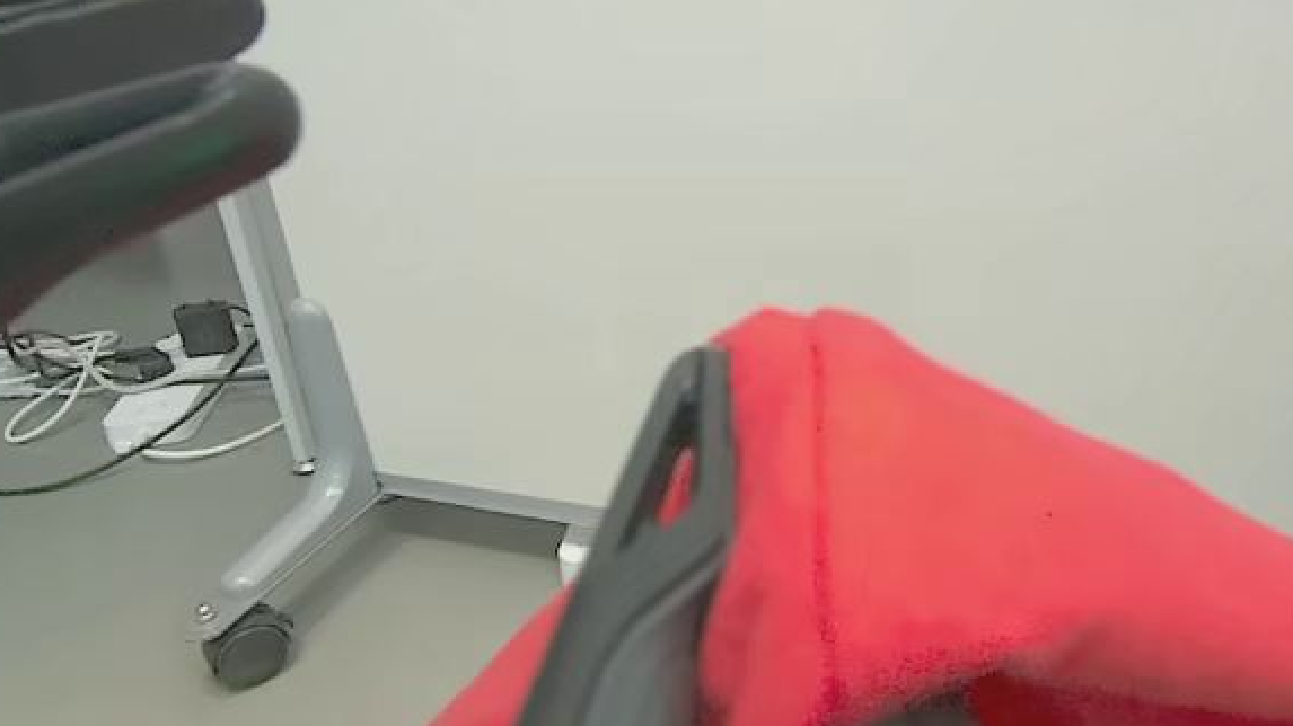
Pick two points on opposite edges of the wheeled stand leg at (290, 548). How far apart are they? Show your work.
Physical span ≈ 25.8 cm
Edges: (250, 687), (343, 366)
Span in the image = sqrt((343 - 250)^2 + (687 - 366)^2) = 334 px
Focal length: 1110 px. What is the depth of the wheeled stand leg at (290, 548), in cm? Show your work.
Depth = focal length * physical span / span in the image = 1110 * 25.8 / 334 = 85.7 cm
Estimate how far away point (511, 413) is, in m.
0.86
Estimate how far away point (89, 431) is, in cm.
124.2
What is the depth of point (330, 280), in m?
0.88
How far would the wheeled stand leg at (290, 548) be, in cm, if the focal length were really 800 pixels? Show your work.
Depth = focal length * physical span / span in the image = 800 * 25.8 / 334 = 61.8 cm
